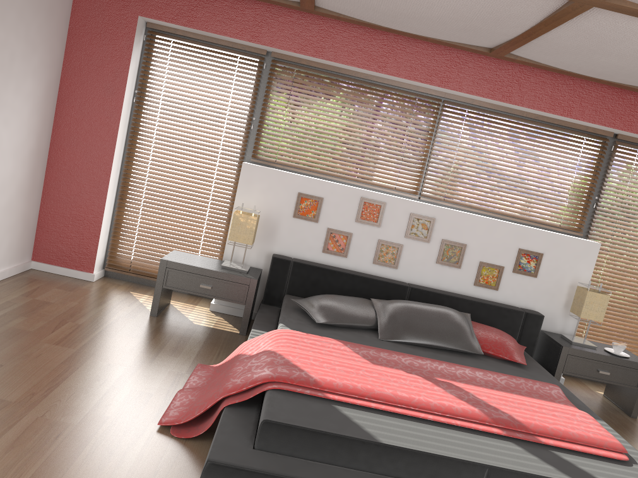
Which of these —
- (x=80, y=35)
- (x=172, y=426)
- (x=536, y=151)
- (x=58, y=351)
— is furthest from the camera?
(x=536, y=151)

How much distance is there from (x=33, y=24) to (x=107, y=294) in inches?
76.8

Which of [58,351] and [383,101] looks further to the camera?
[383,101]

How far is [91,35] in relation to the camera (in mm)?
4253

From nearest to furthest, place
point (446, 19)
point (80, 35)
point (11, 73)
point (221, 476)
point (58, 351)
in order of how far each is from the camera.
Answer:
1. point (221, 476)
2. point (58, 351)
3. point (446, 19)
4. point (11, 73)
5. point (80, 35)

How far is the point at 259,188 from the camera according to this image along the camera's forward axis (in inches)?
171

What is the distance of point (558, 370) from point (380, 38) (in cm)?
282

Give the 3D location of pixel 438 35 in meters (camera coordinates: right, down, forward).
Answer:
(0.82, -1.40, 3.86)

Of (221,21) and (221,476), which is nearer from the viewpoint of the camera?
(221,476)

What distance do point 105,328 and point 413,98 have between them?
2893 mm

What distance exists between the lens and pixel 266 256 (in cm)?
441

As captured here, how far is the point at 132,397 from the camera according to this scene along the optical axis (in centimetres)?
276

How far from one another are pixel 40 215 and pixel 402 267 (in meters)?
2.90

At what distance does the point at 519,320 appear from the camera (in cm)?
432

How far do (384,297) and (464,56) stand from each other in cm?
196

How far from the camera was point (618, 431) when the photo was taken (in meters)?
3.82

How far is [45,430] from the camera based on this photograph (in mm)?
2318

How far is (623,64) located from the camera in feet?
11.3

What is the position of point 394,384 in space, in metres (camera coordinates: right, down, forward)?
(0.36, 0.71, 2.72)

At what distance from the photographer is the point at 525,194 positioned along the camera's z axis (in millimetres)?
4714

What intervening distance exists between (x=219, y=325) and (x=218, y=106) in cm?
175

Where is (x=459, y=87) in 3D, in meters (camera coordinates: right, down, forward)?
(1.09, -1.18, 4.35)
